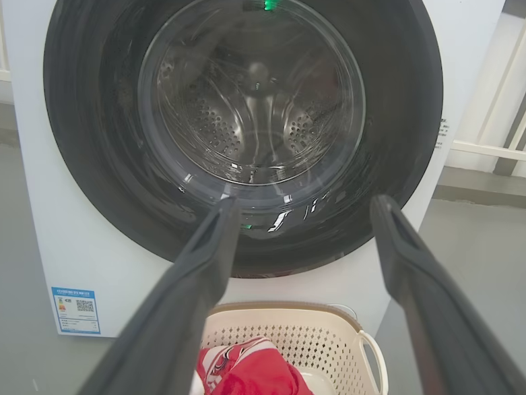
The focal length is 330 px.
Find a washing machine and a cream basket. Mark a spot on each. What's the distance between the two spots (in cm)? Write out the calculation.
Washing machine: pixel (246, 50), depth ≈ 45.2 cm
Cream basket: pixel (318, 336), depth ≈ 62.2 cm
Offset in the image plane ≈ 49.0 cm
Depth offset = 62.2 − 45.2 = 17.0 cm
Distance = √(offset in the image plane² + depth offset²) = √(49.0² + 17.0²) = 51.9 cm
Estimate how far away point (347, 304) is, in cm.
63.1
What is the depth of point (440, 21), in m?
0.43
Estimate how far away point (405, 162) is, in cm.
46.1
